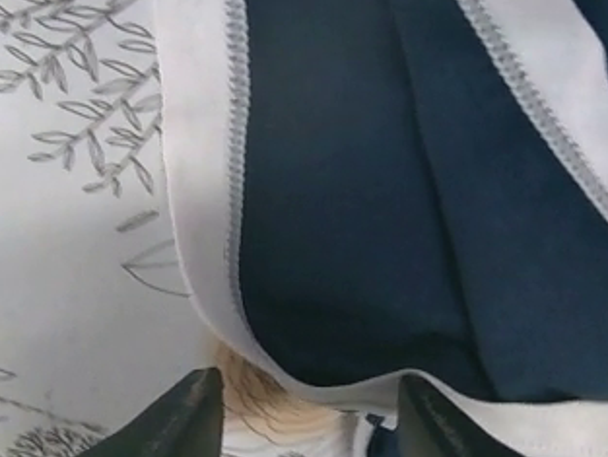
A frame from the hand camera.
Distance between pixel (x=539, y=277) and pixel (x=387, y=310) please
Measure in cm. 2.8 centimetres.
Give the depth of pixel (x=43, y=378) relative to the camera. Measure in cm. 15.0 centimetres.
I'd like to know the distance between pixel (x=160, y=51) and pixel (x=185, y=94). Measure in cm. 0.8 centimetres.
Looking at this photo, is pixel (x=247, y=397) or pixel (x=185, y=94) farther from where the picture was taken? Pixel (x=247, y=397).
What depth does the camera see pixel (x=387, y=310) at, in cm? 14.1 centimetres.
